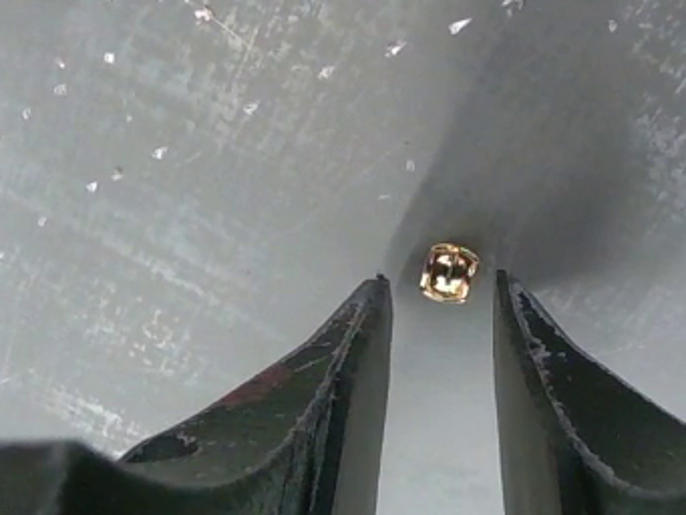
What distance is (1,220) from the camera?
0.556 ft

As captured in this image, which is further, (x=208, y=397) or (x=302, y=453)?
(x=208, y=397)

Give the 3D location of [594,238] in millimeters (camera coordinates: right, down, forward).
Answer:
(47, -3, 143)

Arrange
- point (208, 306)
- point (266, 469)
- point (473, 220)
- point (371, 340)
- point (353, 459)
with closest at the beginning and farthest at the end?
point (266, 469)
point (353, 459)
point (371, 340)
point (473, 220)
point (208, 306)

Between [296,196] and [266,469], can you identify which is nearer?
[266,469]

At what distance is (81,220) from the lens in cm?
16.5

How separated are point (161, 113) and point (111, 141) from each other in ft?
0.041

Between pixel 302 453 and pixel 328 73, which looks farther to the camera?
pixel 328 73

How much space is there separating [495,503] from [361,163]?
0.091 meters

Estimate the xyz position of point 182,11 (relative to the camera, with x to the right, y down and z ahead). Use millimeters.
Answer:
(-27, -42, 137)

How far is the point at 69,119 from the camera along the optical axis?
0.503ft

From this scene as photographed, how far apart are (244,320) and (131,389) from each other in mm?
35

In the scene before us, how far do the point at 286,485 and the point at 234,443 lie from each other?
0.019 meters

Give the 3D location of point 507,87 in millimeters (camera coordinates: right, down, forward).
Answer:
(28, -29, 132)

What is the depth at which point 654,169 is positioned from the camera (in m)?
0.134

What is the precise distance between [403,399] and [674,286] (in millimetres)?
63

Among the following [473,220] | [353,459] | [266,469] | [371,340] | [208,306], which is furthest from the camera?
[208,306]

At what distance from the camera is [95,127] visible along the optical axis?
0.153 meters

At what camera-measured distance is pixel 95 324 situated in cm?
17.9

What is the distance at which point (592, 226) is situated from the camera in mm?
142

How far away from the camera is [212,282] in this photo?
16.7 cm

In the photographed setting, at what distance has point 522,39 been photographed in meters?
0.127

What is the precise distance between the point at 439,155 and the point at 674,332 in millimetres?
60
